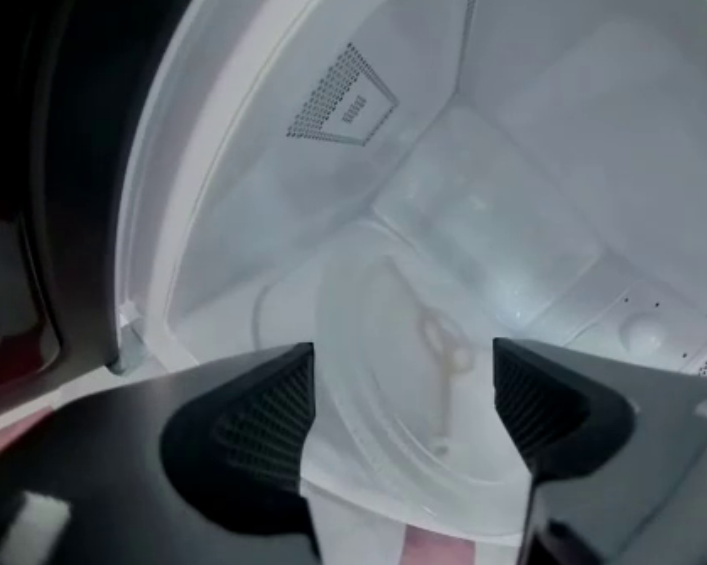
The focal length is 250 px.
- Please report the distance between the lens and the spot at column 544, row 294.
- 27 cm.
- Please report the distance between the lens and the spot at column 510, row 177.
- 23 cm.
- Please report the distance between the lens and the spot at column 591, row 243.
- 22 cm.
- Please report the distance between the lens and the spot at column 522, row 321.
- 30 cm.
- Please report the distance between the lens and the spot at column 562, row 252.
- 24 cm.
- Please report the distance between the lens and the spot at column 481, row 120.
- 21 cm.
